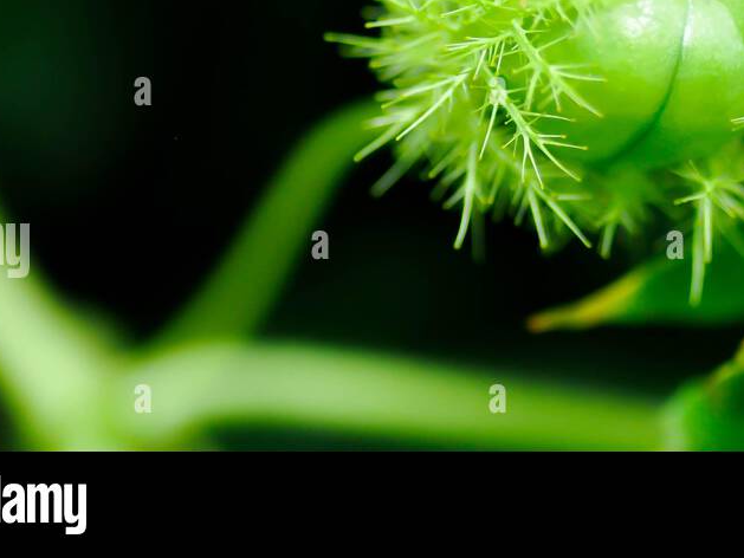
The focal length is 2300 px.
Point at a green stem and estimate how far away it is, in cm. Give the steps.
Location: (373, 398)
Edges: (118, 384), (659, 417)
Size in the image = √((659 - 118)² + (417 - 384)²) = 542 px
True size ≈ 3.7 cm
Distance = focal length · true size / size in the image = 2300 · 3.7 / 542 = 15.7 cm
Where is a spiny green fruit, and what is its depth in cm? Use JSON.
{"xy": [626, 6], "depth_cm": 12.4}
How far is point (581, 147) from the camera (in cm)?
12.6
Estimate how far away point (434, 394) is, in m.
0.158
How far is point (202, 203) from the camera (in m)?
0.174
